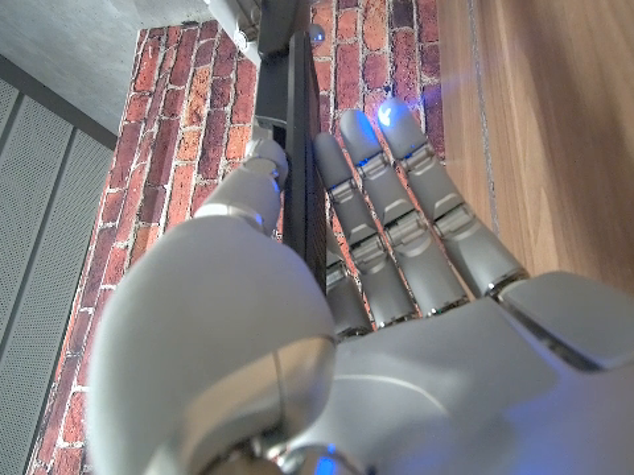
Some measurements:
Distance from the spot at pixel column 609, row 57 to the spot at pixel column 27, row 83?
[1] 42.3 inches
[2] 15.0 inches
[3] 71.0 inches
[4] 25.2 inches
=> [3] 71.0 inches
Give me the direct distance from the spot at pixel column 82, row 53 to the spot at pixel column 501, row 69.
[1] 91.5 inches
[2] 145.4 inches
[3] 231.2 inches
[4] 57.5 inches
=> [4] 57.5 inches
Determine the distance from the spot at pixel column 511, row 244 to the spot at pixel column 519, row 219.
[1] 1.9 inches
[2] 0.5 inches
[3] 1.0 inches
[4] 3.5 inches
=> [3] 1.0 inches
